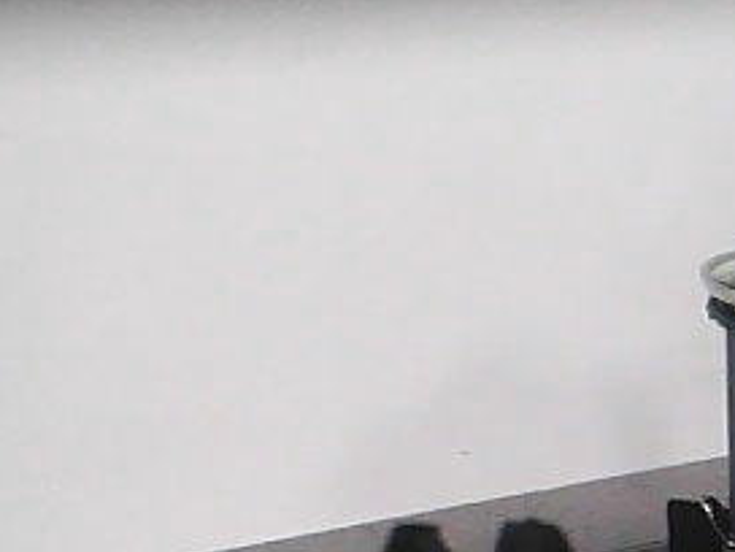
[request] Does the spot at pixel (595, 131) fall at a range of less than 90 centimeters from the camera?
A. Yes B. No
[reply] A
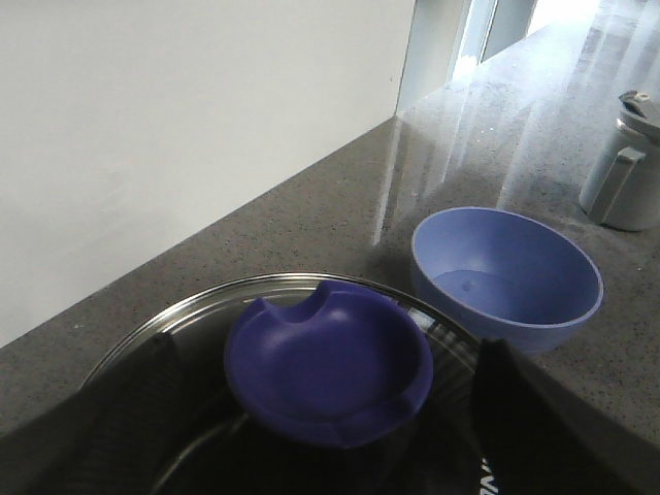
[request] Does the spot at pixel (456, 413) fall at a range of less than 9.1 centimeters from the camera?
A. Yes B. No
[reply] B
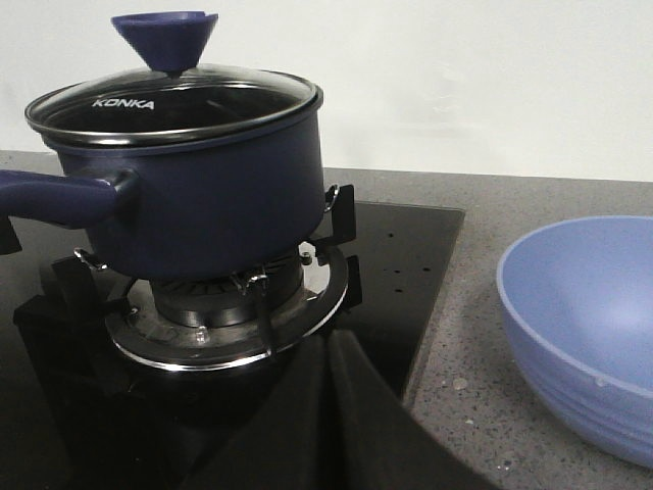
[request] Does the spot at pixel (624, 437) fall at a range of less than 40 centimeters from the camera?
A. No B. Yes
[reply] B
